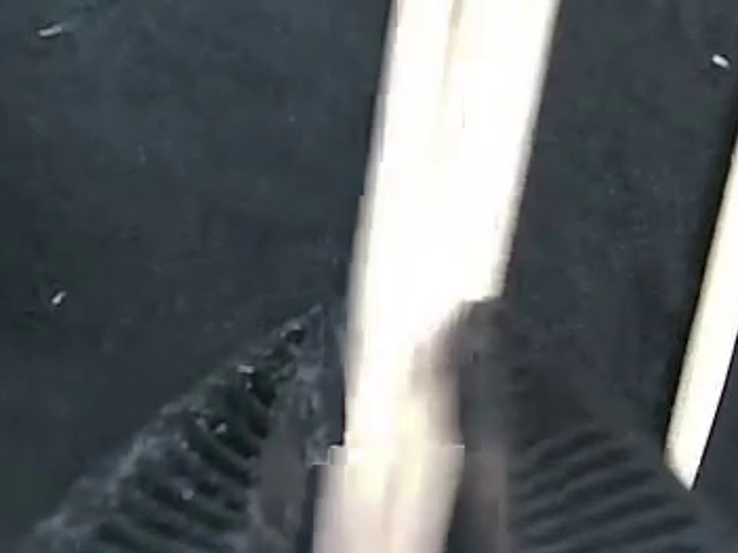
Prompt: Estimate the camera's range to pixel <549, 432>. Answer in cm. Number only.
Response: 10.3

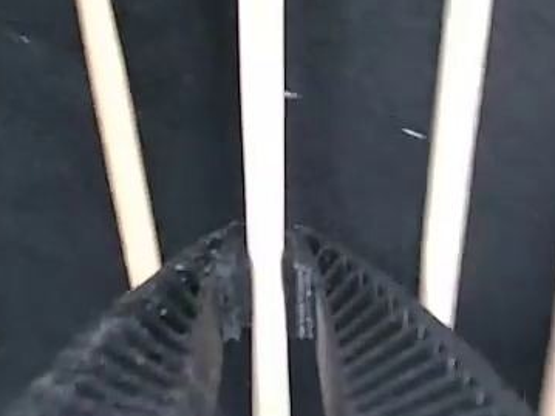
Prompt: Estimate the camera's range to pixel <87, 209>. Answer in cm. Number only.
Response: 13.6

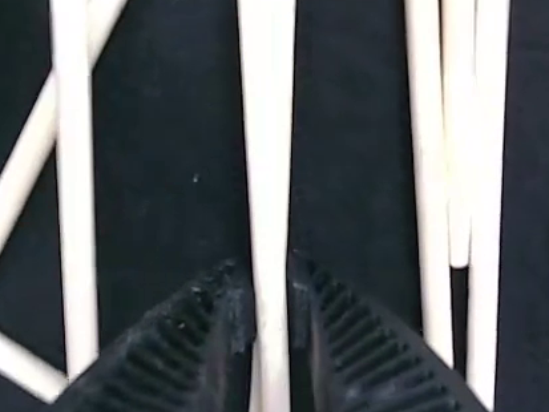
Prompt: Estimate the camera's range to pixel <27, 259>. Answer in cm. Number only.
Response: 12.2

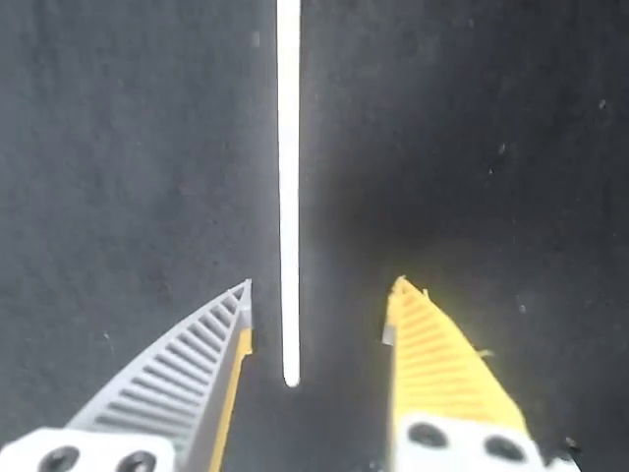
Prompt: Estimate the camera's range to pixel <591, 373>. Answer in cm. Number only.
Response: 16.9

